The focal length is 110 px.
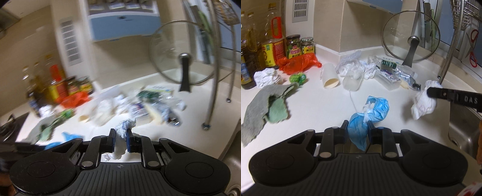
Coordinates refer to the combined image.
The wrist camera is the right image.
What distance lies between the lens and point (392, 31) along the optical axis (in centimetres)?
59.4

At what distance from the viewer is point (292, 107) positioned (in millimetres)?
243

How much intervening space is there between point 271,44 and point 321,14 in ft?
0.796

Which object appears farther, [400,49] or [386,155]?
[400,49]

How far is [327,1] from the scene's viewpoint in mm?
322

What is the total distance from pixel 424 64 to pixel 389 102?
483mm

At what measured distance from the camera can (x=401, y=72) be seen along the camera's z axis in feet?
1.337

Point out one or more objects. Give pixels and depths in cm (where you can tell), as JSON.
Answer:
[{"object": "white tissue wad", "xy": [422, 105], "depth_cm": 17.4}, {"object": "glass lid", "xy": [411, 40]}, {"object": "paper cup", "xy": [329, 77], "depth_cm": 31.1}, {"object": "white counter", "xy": [316, 103], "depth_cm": 26.6}, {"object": "grey-green cloth", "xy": [267, 105], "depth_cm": 19.5}, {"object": "metal rack leg", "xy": [448, 55], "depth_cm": 29.1}]

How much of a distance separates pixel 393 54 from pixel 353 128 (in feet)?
2.136

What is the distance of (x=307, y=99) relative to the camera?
0.888ft

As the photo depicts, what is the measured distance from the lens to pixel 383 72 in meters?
0.370

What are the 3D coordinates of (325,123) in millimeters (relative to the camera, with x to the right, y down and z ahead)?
(-71, 59, 226)

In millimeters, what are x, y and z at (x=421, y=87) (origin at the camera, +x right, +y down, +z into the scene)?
(253, -32, 400)

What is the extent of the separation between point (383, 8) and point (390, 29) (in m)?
0.259

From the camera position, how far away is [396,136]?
0.092m

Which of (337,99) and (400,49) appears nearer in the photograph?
(337,99)

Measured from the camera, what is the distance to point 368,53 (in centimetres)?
50.7
